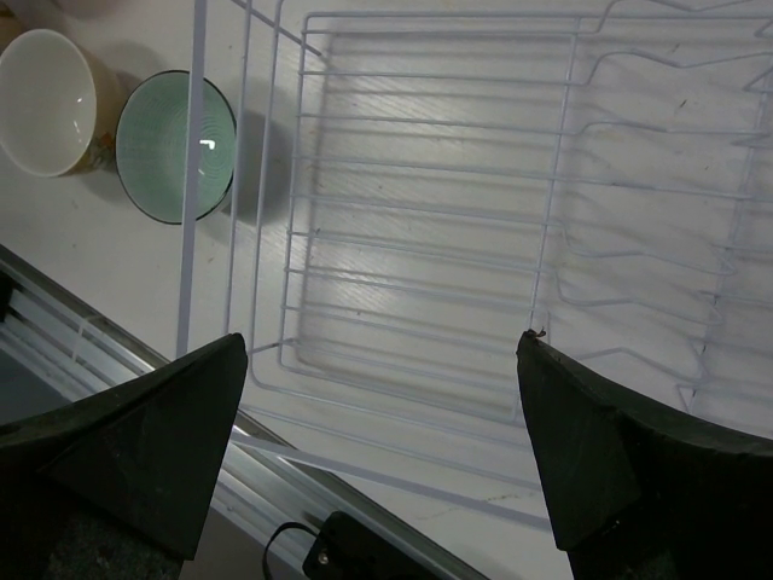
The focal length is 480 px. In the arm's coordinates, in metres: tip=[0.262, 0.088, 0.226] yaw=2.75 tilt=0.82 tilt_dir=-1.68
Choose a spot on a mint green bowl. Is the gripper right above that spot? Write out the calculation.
Mint green bowl: pixel (151, 135)
Where the gripper would land: (477, 286)
Offset right in the picture ≈ -0.258 m
Offset up in the picture ≈ 0.120 m
Picture right, in the arm's axes = (cos(yaw), sin(yaw)) = (cos(2.75), sin(2.75)) = (-0.924, 0.382)
Picture up, in the arm's axes = (-sin(yaw), cos(yaw)) = (-0.382, -0.924)
Move = offset right * picture right + offset up * picture up = -0.258 * (-0.924, 0.382) + 0.120 * (-0.382, -0.924) = (0.193, -0.209) m
New position = tip + move = (0.262, 0.088) + (0.193, -0.209) = (0.455, -0.121) m
Distance to move = sqrt(0.193^2 + (-0.209)^2) = 0.284 m
Lined up (within 0.02 m)? 0.284 >= 0.02, so no
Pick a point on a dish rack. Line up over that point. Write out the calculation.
Dish rack: pixel (509, 172)
Where the gripper would land: (477, 286)
Offset right in the picture ≈ 0.022 m
Offset up in the picture ≈ 0.080 m
Picture right, in the arm's axes = (cos(yaw), sin(yaw)) = (cos(2.75), sin(2.75)) = (-0.924, 0.382)
Picture up, in the arm's axes = (-sin(yaw), cos(yaw)) = (-0.382, -0.924)
Move = offset right * picture right + offset up * picture up = 0.022 * (-0.924, 0.382) + 0.080 * (-0.382, -0.924) = (-0.051, -0.066) m
New position = tip + move = (0.262, 0.088) + (-0.051, -0.066) = (0.211, 0.022) m
Distance to move = sqrt((-0.051)^2 + (-0.066)^2) = 0.083 m
Lined up to begin with (within 0.02 m)? 0.083 >= 0.02, so no
